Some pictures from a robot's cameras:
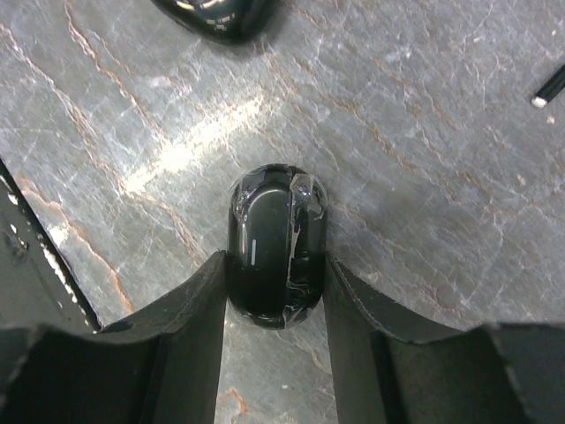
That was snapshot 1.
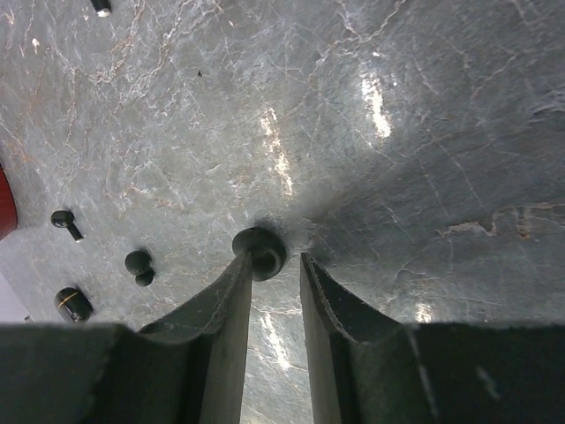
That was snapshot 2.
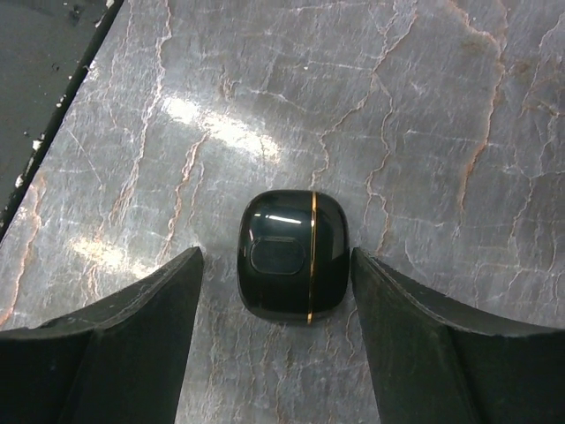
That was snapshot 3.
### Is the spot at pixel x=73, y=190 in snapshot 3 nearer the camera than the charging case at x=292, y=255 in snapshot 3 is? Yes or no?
no

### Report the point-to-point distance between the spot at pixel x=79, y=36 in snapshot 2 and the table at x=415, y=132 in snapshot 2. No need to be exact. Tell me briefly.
It comes to 18 cm.

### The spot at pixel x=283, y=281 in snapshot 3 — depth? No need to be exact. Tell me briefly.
Around 13 cm.

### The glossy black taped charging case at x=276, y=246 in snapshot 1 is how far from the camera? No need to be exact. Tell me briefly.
About 13 cm.

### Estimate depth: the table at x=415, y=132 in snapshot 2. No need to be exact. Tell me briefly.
The table at x=415, y=132 in snapshot 2 sits about 10 cm away.

